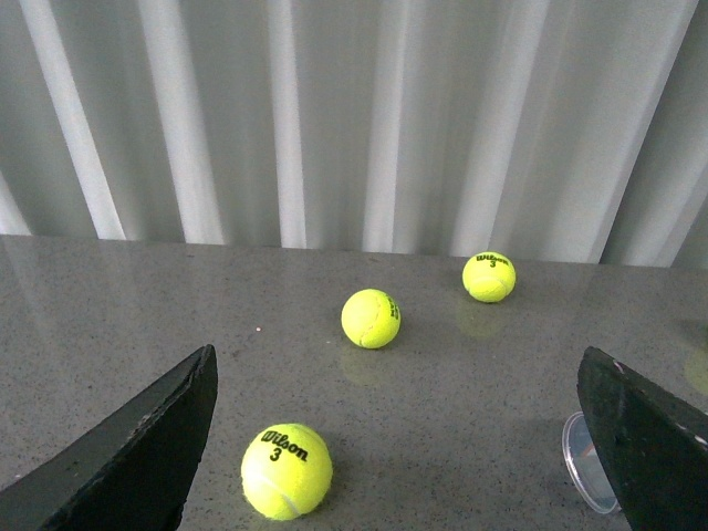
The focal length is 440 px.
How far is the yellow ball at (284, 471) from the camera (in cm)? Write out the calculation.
Actual size ≈ 6.5 cm
Endpoints: (243, 478), (331, 465)
Size in pixels = √((331 - 243)² + (478 - 465)²) = 89 px
Depth = focal length × actual size / size in pixels = 440 × 6.5 / 89 = 32.1 cm
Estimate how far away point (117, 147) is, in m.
0.64
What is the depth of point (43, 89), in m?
0.60
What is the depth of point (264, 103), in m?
0.60
